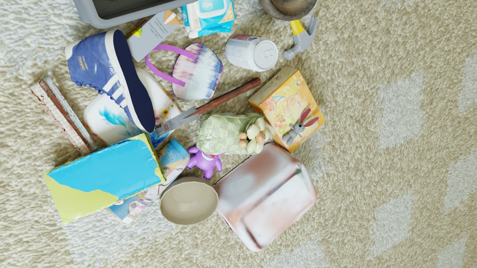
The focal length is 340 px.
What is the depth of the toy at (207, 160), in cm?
89.1
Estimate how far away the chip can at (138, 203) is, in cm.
82.8
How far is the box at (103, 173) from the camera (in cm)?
73.4
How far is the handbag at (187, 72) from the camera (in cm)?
79.0
